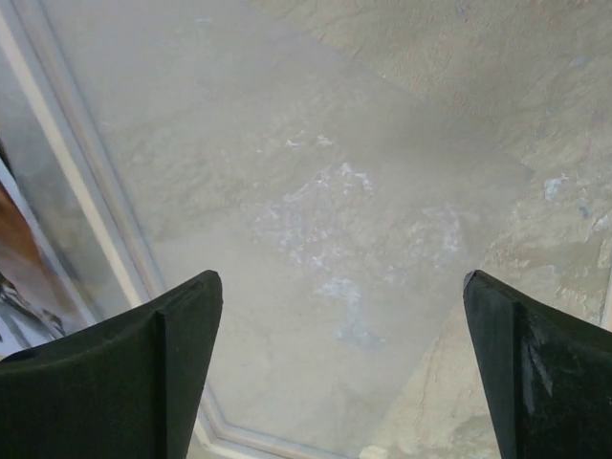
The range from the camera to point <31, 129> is 12.0 inches.
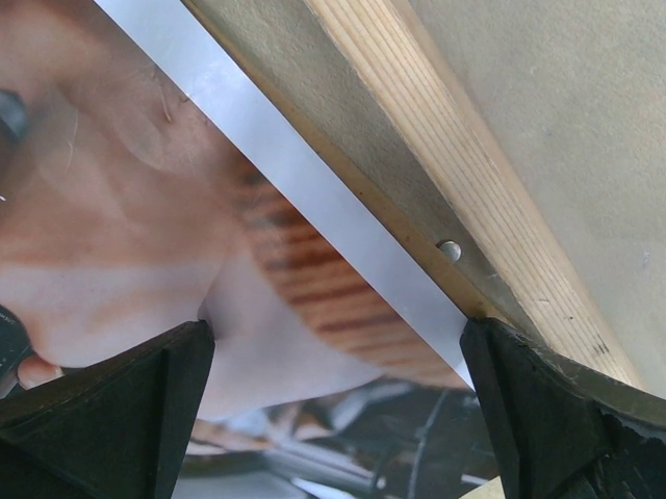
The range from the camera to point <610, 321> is 5.9 inches.
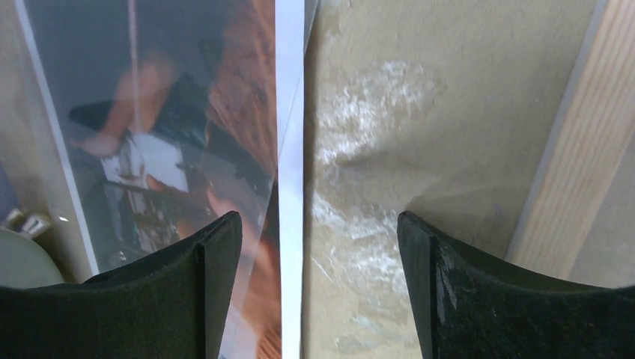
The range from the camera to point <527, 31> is 4.1 inches.
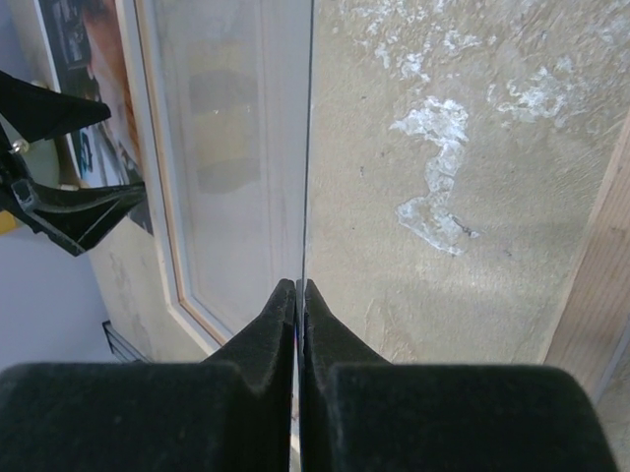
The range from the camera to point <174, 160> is 13.5 inches.
